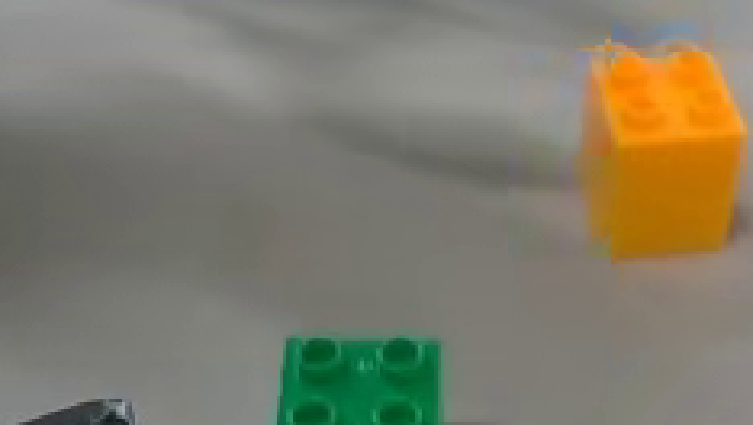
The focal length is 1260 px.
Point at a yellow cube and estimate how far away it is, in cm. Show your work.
Position in the image: (667, 133)
Edges: (662, 49), (662, 252)
Span in the image = 252 - 49 = 203 px
True span ≈ 4.8 cm
Distance = focal length × true span / span in the image = 1260 × 4.8 / 203 = 29.8 cm
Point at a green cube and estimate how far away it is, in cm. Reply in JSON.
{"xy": [358, 407], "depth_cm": 22.2}
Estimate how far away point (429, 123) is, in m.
0.329
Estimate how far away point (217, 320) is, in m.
0.286
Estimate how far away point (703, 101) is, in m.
0.280
